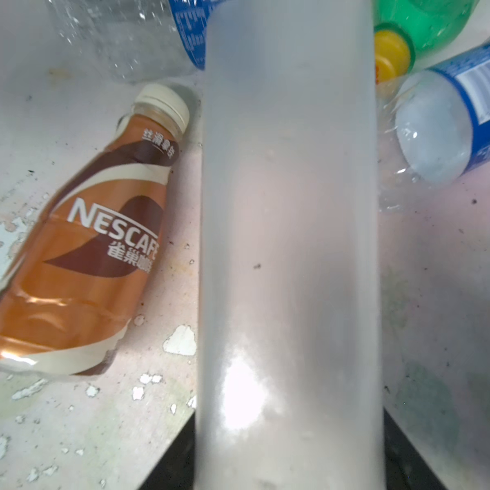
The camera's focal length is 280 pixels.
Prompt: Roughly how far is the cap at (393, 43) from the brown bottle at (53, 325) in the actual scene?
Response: 21.4 centimetres

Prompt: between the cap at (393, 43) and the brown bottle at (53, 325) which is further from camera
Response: the cap

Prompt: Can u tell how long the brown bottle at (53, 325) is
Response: 16.2 centimetres

